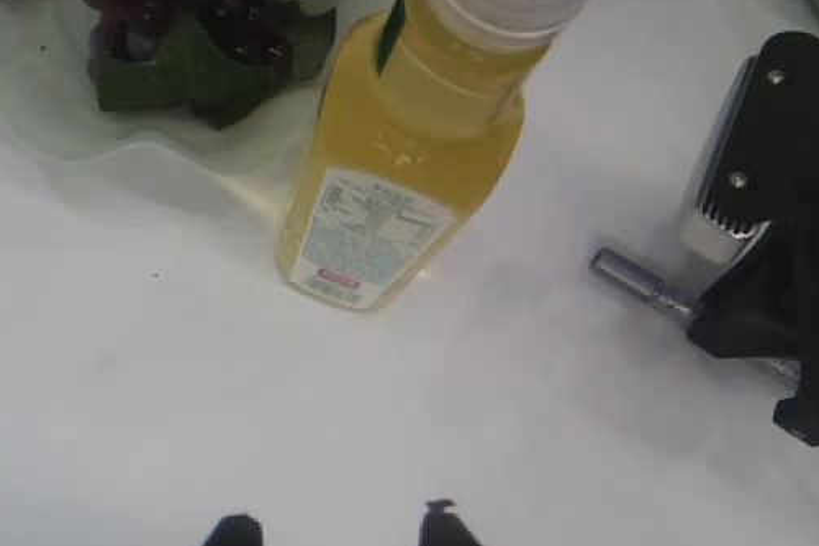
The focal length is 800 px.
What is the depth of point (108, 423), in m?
0.330
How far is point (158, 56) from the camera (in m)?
0.312
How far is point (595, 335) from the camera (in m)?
0.380
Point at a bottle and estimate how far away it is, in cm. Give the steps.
Position in the image: (421, 100)
Edge pixels: (328, 87), (502, 170)
Size in the image = √((502 - 328)² + (170 - 87)²) = 193 px
Real size ≈ 5.6 cm
Distance = focal length × real size / size in the image = 800 × 5.6 / 193 = 23.2 cm
